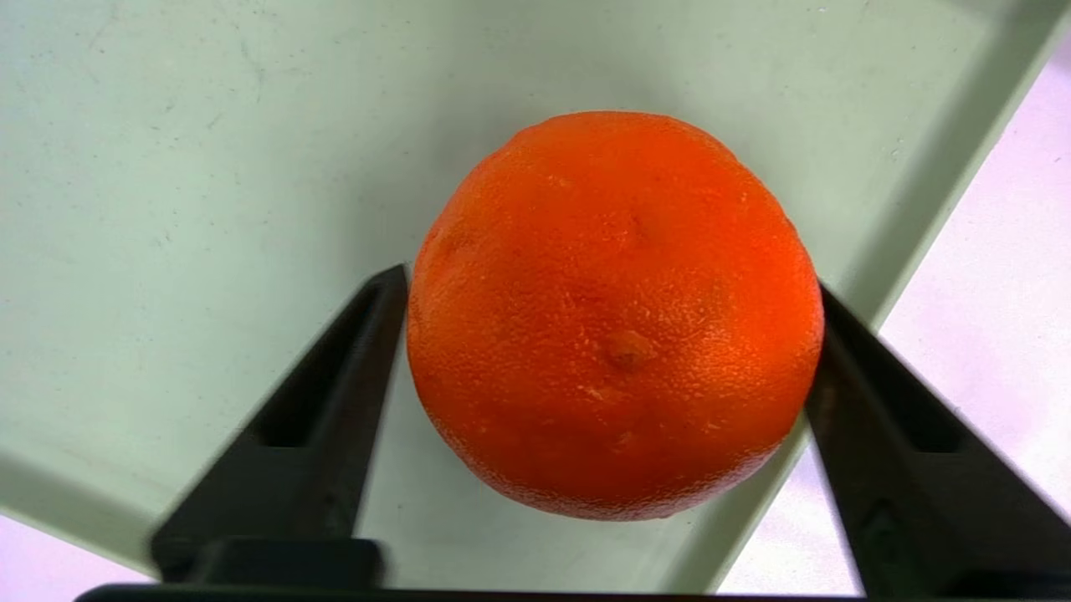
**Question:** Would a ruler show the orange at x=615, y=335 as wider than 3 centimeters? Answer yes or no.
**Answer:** yes

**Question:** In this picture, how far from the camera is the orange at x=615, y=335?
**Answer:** Roughly 6.6 centimeters from the viewpoint.

